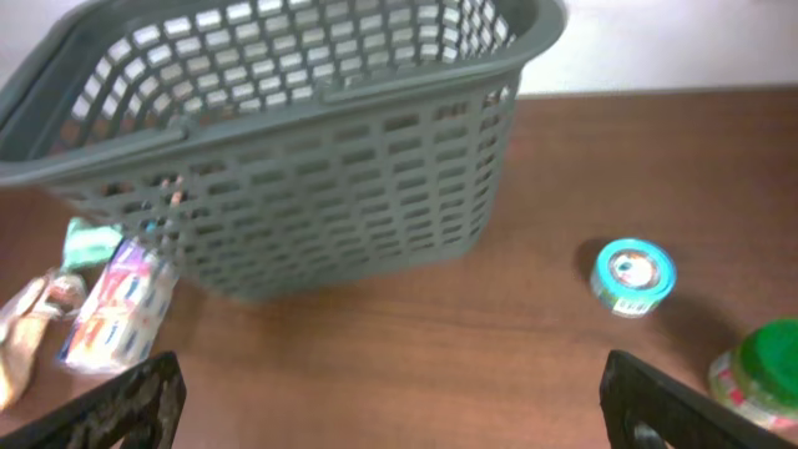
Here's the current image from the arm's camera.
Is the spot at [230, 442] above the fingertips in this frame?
no
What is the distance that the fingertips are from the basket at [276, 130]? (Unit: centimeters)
20.6 centimeters
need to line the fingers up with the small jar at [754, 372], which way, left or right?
right
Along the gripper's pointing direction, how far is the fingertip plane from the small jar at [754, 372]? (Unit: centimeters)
16.4 centimeters
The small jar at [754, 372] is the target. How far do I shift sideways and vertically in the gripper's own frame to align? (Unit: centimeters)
right: 27.6 centimeters, then down: 16.2 centimeters
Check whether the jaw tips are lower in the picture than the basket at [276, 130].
yes
